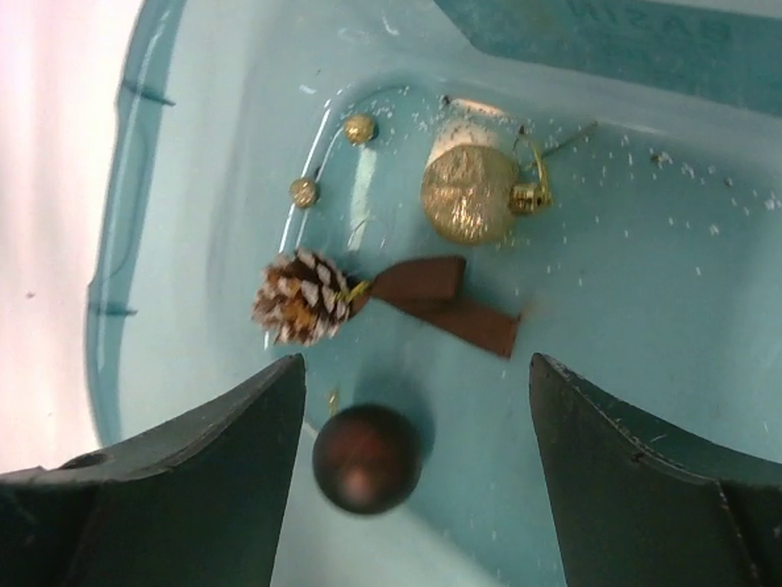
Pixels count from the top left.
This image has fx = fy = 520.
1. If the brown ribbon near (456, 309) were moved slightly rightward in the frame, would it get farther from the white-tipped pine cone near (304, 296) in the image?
yes
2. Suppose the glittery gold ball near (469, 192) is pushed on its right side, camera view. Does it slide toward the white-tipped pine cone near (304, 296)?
yes
